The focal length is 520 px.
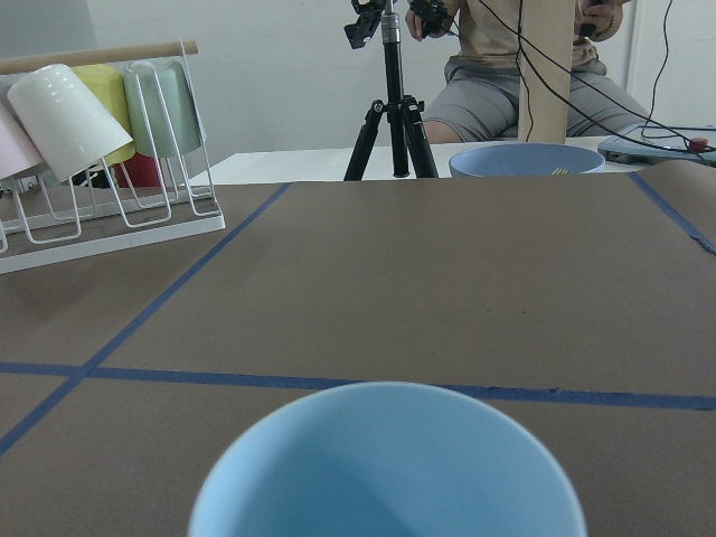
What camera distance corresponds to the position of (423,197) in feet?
1.84

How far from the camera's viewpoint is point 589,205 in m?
0.50

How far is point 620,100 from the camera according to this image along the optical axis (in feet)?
4.34

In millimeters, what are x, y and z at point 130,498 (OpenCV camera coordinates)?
(-98, 97, 222)

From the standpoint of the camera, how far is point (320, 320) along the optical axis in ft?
1.13

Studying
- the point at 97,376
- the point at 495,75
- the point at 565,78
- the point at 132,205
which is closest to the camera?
the point at 97,376

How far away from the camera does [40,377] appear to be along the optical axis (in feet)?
1.02

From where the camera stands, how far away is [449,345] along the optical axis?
306 millimetres

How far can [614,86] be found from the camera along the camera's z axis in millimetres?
1368

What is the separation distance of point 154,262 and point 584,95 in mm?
1266

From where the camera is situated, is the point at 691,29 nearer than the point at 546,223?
No

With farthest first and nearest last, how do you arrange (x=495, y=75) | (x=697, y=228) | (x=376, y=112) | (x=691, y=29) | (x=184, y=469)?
(x=691, y=29) > (x=495, y=75) > (x=376, y=112) > (x=697, y=228) > (x=184, y=469)

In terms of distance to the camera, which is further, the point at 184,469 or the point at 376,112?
the point at 376,112

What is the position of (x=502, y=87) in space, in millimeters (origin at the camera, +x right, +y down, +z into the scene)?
(410, -522, 1477)

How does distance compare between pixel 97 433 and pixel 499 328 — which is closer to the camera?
pixel 97 433

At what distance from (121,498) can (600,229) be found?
39.9 centimetres

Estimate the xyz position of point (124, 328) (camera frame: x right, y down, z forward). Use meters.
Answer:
(-0.160, 0.039, 0.357)

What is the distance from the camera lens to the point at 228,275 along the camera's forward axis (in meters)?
0.42

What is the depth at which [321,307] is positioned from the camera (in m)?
0.36

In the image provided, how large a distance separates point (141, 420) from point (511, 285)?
0.815 feet

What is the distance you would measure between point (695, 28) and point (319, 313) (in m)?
2.48

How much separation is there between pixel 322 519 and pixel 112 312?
0.27 m

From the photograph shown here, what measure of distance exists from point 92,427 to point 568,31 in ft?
3.67
